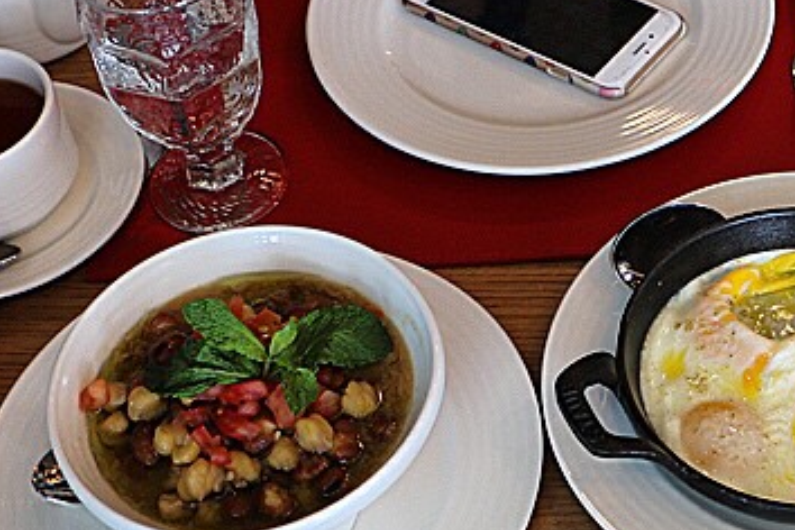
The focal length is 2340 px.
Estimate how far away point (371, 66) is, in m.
1.19
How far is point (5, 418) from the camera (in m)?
1.04
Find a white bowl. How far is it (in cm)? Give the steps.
Position in the image: (209, 270)
Endpoints: (52, 432), (425, 306)
Span in pixels = √((425 − 52)² + (432 − 306)²) = 394 px
Physical span ≈ 17.1 cm
Distance from the camera = focal length × physical span ÷ span in pixels = 2340 × 17.1 ÷ 394 = 101.6 cm
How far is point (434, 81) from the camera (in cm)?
118.6
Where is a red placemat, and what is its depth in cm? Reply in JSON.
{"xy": [526, 205], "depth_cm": 113.4}
